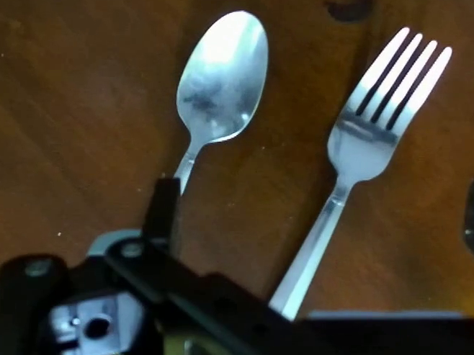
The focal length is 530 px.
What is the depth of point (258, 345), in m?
0.080
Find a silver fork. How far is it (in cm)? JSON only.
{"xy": [364, 135], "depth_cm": 21.9}
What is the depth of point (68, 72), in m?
0.229
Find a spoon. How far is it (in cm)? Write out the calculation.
Pixel: (220, 85)
Edge pixels: (177, 90), (253, 115)
Size in the image = sqrt((253 - 177)^2 + (115 - 90)^2) = 80 px
Physical size: about 3.3 cm
Depth = focal length * physical size / size in the image = 530 * 3.3 / 80 = 21.9 cm
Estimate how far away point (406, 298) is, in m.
0.229
